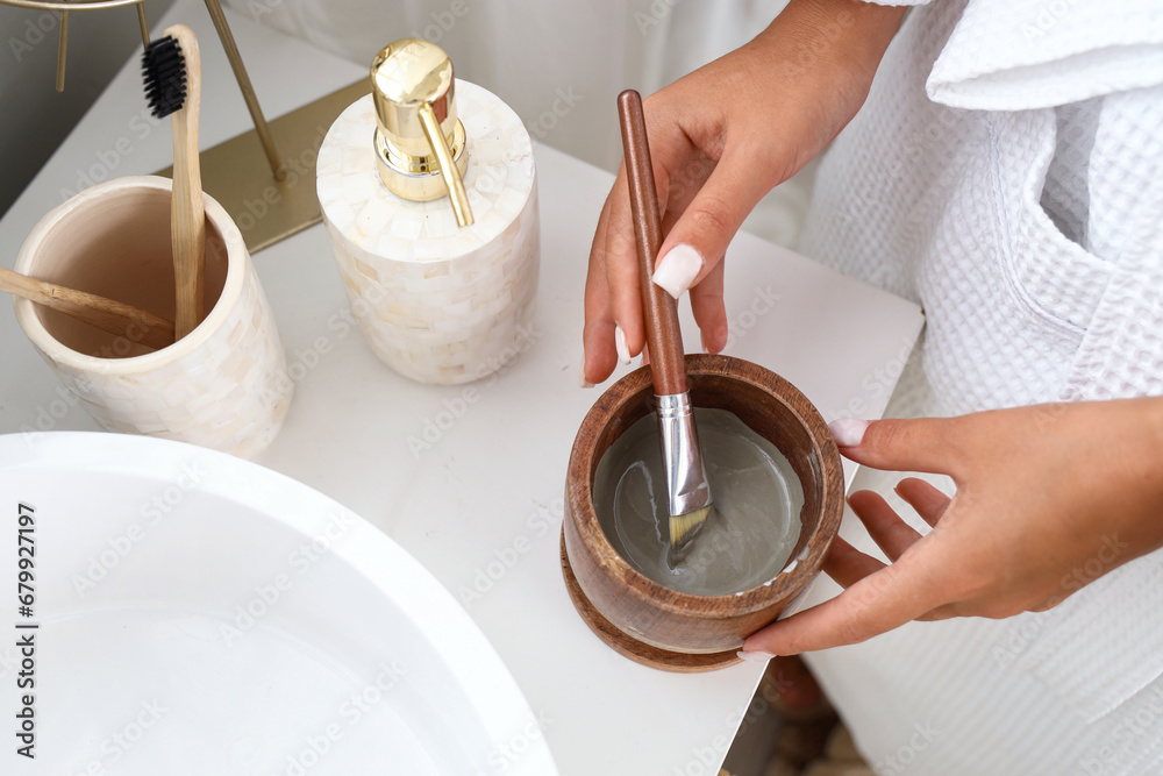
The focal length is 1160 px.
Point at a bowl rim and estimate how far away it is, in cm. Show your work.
Location: (734, 598)
Opposite edges: (571, 456), (839, 528)
Span in pixels = √((839 − 571)² + (528 − 456)²) = 278 px
Real span ≈ 9.6 cm
Distance = focal length × real span / span in pixels = 1160 × 9.6 / 278 = 40.1 cm
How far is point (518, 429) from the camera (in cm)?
53.4
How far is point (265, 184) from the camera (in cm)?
58.2
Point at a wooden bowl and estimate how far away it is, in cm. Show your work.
Location: (662, 606)
Opposite edges: (620, 650), (780, 378)
Span in pixels = √((780 − 620)² + (650 − 378)²) = 316 px
Real span ≈ 11.4 cm
Distance = focal length × real span / span in pixels = 1160 × 11.4 / 316 = 41.8 cm
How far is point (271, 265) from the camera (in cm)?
57.1
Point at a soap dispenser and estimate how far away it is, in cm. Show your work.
Location: (433, 218)
Opposite edges: (402, 41), (461, 381)
Span in pixels = √((461 − 402)² + (381 − 41)²) = 345 px
Real span ≈ 13.3 cm
Distance = focal length × real span / span in pixels = 1160 × 13.3 / 345 = 44.7 cm
